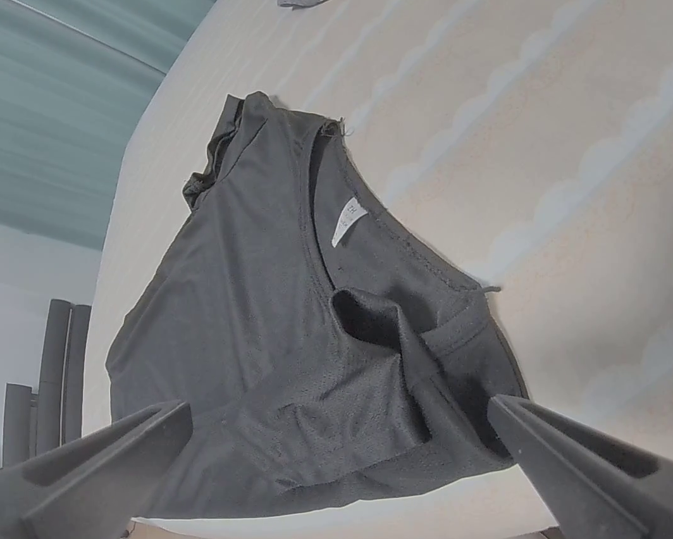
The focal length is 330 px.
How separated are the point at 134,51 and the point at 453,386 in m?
1.825

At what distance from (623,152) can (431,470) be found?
0.165m

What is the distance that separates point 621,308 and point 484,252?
0.220ft

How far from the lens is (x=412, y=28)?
21.6 cm

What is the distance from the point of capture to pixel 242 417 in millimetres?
214

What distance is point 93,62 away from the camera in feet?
3.836

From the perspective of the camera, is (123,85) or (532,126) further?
(123,85)

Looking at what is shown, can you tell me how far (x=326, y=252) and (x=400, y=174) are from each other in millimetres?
72

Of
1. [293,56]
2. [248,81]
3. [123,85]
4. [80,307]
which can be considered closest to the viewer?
[293,56]

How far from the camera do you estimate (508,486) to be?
120 millimetres

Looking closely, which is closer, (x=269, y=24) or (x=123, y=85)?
(x=269, y=24)

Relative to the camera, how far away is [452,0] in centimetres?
19.3

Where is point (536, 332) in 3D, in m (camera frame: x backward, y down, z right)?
(-0.129, 0.028, 0.086)

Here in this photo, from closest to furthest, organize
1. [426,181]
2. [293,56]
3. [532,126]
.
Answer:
1. [532,126]
2. [426,181]
3. [293,56]

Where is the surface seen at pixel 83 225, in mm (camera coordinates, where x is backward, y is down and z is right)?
(-2054, -298, -1897)

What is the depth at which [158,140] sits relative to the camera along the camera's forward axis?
0.756 metres

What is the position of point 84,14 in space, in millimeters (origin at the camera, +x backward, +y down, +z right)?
(-962, -1108, -1130)

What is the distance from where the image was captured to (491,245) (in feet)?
0.496

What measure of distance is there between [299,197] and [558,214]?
0.602 feet

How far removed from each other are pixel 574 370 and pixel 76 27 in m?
1.914

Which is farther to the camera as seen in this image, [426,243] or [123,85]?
[123,85]

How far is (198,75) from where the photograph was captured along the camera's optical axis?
0.658m

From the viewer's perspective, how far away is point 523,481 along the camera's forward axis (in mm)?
117
